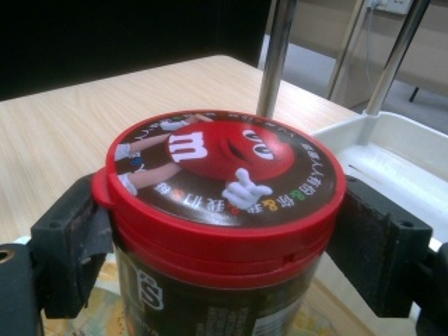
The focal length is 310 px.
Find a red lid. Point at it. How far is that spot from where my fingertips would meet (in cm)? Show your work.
Where the fingertips would meet: pixel (211, 185), depth ≈ 11.2 cm
Red lid: pixel (219, 185), depth ≈ 7.2 cm
Forward = object depth − fingertip depth = 7.2 − 11.2 = -4.0 cm
Right of the fingertips ≈ -0.1 cm
Down from the fingertips ≈ -0.2 cm
Total distance = √(forward² + right² + down²) = √((-4.0)² + (-0.1)² + (-0.2)²) = 4.0 cm
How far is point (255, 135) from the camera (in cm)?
9.2
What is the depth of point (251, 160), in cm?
8.1
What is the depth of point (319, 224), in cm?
6.6
